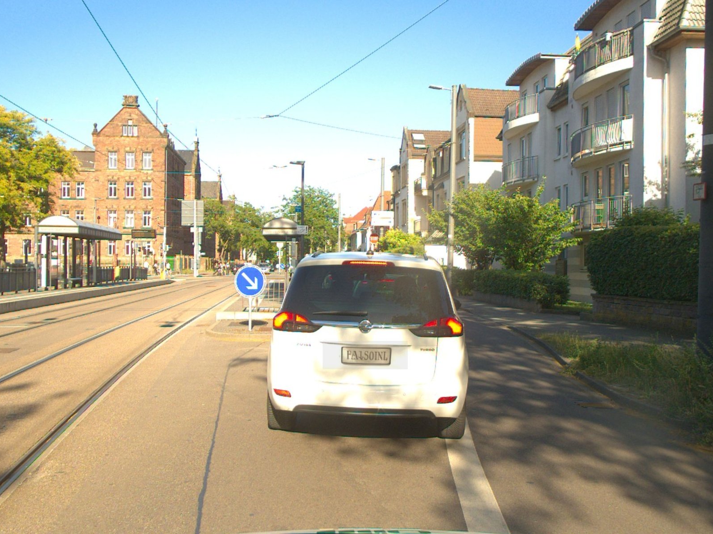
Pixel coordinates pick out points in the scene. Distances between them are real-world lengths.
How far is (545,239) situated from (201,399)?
23865mm

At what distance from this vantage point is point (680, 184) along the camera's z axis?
24237 millimetres

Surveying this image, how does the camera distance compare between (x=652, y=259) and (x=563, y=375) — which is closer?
(x=563, y=375)

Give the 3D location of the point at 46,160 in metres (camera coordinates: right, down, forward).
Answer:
(-24.64, -8.07, 56.44)

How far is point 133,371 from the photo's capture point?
10.3 metres

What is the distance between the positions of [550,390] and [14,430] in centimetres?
647

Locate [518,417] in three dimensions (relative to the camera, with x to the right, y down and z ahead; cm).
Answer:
(169, 150, 760)

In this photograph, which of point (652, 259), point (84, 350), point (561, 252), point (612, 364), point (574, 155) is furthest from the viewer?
point (561, 252)

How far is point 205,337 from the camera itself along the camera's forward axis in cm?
1477

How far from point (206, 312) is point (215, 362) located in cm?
1175

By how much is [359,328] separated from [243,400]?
8.66ft

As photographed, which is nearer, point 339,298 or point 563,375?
point 339,298

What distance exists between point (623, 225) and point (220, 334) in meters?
11.5

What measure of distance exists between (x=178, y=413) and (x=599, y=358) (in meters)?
6.44

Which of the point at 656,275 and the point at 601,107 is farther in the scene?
the point at 601,107

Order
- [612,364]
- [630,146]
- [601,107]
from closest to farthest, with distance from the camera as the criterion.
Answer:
[612,364], [630,146], [601,107]

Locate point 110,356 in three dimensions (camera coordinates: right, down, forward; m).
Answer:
(-4.07, 1.42, 11.81)

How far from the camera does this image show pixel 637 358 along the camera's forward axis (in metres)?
8.63

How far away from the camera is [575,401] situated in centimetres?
894

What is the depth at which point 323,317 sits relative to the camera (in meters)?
6.06

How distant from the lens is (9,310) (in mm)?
21267

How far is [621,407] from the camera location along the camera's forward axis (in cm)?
849

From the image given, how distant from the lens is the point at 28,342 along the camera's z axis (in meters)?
13.6
